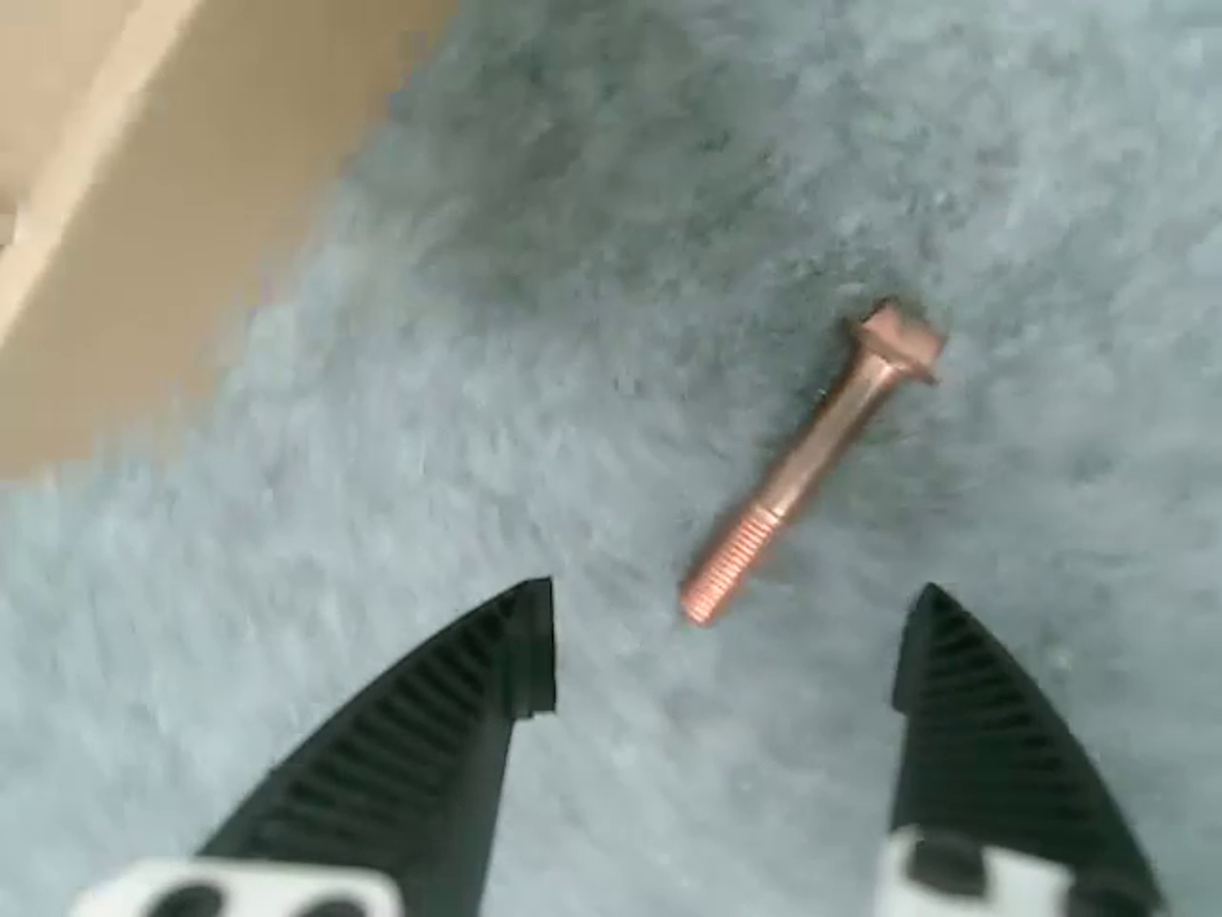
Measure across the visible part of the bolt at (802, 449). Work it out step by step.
True span ~ 6.9 cm
Edge pixels: (688, 573), (920, 321)
Span in pixels = sqrt((920 - 688)**2 + (573 - 321)**2) = 343 px
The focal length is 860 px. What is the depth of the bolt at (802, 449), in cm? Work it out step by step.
Distance from the camera = focal length * true span / span in pixels = 860 * 6.9 / 343 = 17.3 cm
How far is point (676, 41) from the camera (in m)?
0.167
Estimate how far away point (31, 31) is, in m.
0.179
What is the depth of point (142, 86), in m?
0.112
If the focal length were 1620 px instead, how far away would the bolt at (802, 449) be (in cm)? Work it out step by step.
Distance from the camera = focal length * true span / span in pixels = 1620 * 6.9 / 343 = 32.6 cm
